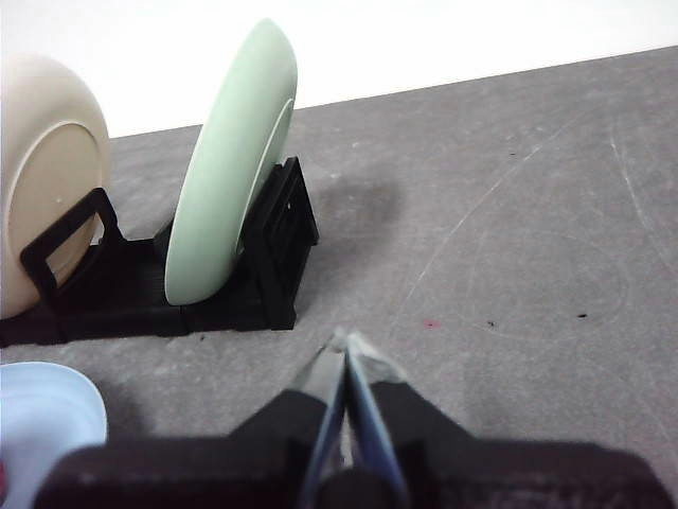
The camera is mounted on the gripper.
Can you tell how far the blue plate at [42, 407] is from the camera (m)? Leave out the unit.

0.300

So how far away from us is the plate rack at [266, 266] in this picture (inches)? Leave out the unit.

11.9

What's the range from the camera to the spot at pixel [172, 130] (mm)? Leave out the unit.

790

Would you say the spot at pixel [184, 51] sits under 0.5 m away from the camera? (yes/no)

no

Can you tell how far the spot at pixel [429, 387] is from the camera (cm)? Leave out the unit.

26.5

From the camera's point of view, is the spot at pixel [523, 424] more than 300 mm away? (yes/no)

no

